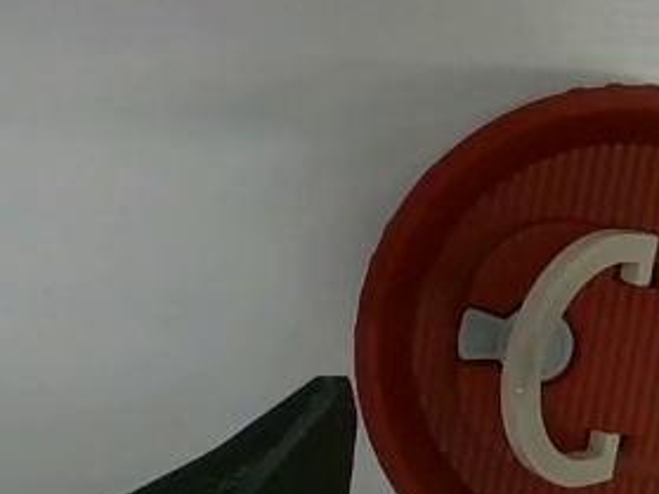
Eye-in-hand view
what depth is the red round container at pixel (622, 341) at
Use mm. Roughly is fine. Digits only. 187
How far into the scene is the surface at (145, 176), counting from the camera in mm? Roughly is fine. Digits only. 270
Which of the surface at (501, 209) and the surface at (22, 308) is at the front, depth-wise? surface at (501, 209)
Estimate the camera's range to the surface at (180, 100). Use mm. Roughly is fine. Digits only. 263
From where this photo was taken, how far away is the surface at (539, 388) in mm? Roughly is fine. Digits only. 194
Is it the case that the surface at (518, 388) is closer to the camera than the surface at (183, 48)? yes
